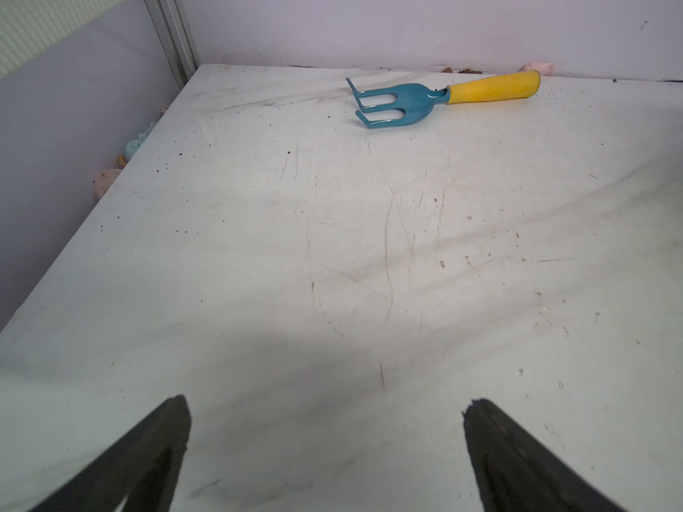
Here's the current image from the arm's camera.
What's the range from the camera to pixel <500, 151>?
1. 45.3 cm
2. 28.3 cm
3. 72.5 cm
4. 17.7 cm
2.
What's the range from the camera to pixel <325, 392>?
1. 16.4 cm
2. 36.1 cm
1.
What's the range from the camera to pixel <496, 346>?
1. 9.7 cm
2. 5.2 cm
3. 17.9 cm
3.
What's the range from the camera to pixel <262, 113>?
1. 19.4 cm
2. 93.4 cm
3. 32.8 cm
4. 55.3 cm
3.
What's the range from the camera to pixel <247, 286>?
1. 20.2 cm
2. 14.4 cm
1.
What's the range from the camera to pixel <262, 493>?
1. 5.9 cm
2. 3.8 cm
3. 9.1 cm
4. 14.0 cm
4.
